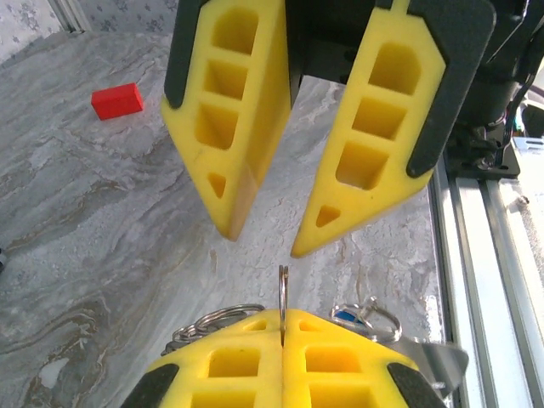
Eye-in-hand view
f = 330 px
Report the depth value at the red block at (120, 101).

45.4 centimeters

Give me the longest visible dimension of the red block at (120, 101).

6.3 centimeters

